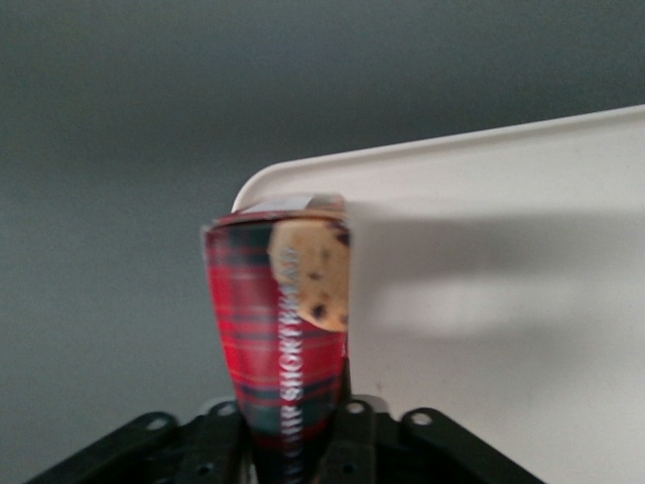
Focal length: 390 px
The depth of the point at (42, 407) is 282mm.
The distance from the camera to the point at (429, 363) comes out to 232mm.
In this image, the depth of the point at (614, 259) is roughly 210mm.
